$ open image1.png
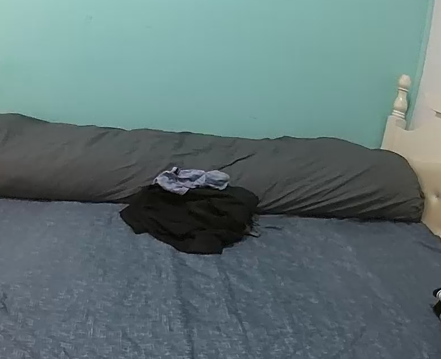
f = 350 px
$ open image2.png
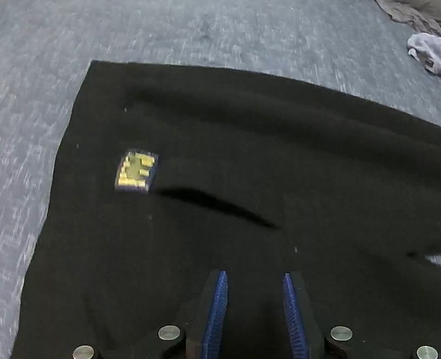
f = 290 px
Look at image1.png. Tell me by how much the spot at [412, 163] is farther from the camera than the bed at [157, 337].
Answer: ~29 inches.
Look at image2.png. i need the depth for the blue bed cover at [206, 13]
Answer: ~17 inches.
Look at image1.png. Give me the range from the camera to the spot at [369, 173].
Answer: ~46 inches.
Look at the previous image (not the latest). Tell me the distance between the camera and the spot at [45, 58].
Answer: ~46 inches.
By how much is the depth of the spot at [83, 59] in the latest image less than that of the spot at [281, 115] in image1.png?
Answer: 43 inches.
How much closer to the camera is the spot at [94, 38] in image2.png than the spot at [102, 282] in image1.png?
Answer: 13 inches.
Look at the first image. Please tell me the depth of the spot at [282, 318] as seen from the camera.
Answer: ~26 inches.
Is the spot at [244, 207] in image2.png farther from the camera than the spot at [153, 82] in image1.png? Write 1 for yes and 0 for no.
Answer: 0
